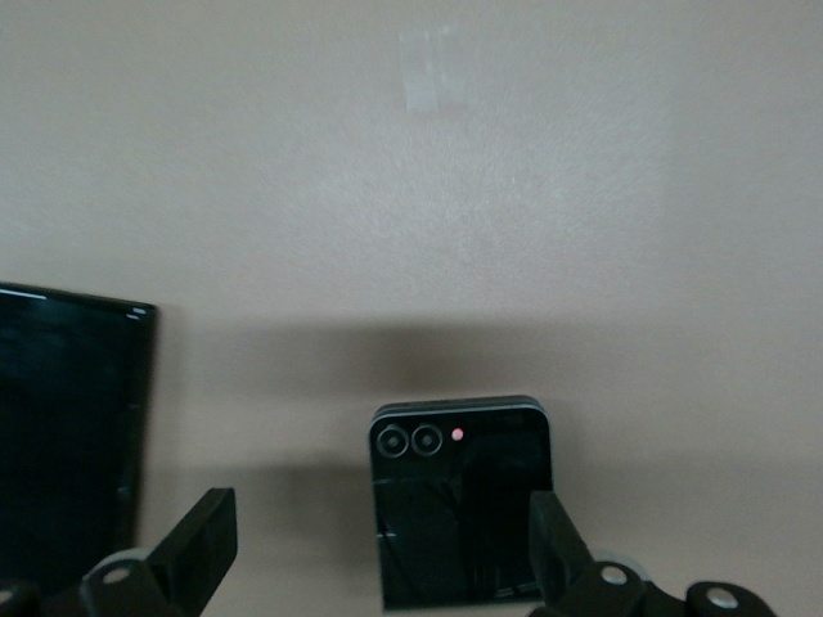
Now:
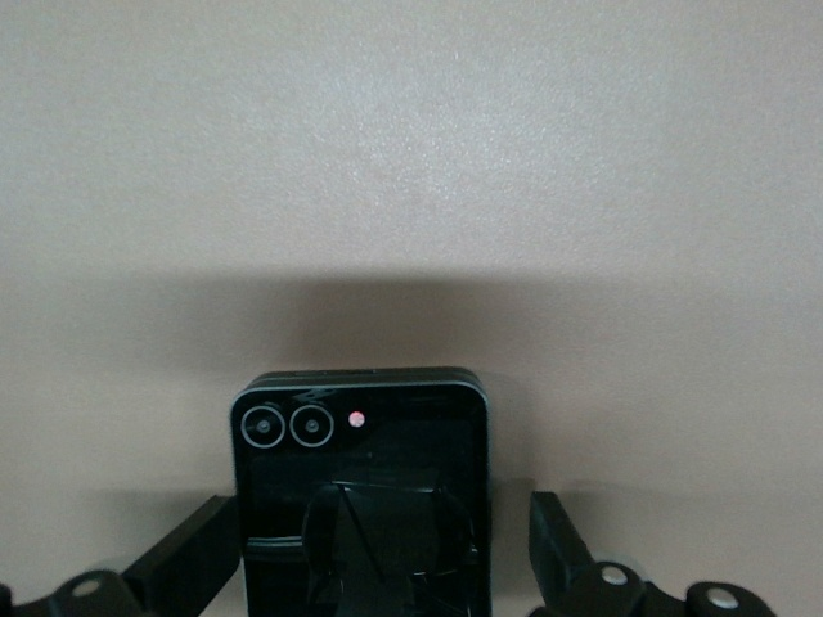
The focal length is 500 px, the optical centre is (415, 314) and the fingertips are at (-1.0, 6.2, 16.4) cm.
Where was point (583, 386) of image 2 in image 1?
[616, 405]
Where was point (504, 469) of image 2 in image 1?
[563, 468]
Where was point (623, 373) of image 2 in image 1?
[645, 394]
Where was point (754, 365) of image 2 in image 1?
[742, 385]
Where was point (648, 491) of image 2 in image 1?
[670, 482]
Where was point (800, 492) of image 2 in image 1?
[790, 479]
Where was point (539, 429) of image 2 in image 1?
[586, 438]
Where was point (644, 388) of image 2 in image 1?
[662, 405]
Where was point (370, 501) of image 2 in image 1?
[470, 494]
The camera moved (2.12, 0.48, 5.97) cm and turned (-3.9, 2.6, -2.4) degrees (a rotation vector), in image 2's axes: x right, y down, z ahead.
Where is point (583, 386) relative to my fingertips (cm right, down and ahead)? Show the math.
In image 1: (616, 405)
Lens distortion: small, but there's too little parallax to triangulate reliably
Estimated depth ≈ 14.5 cm
Right of the camera = (x - centre x) · depth / focal length = (583 - 415) · 14.5 / 500 = 4.9 cm
Down from the camera = (y - centre y) · depth / focal length = (386 - 314) · 14.5 / 500 = 2.1 cm
Offset = (right, down, depth) - fingertips = (4.9, 2.1, 14.5) - (-1.0, 6.2, 16.4) = (5.9, -4.1, -1.9) cm
Between the fingers? no
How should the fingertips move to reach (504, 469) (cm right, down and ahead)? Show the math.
In image 1: (563, 468)
Lens distortion: small
Without the rotation = (563, 468) rotated by (3.9, -2.6, 2.4) degrees = (530, 435)
Parallax in y = 435 - 469 = -34 px
Pixels from centre = 435 - 314 = 121 px
Depth = (focal length · move down - pixels from centre · move ahead) / parallax = (500 · 0.48 - 121 · 5.97) / (-34) = (240 - 722.37) / (-34) = -482.37 / (-34) = 14.2 cm
Right of the camera = (x - centre x) · depth / focal length = (504 - 415) · 14.2 / 500 = 2.5 cm
Down from the camera = (y - centre y) · depth / focal length = (469 - 314) · 14.2 / 500 = 4.4 cm
Offset = (right, down, depth) - fingertips = (2.5, 4.4, 14.2) - (-1.0, 6.2, 16.4) = (3.5, -1.8, -2.2) cm
Between the fingers? no
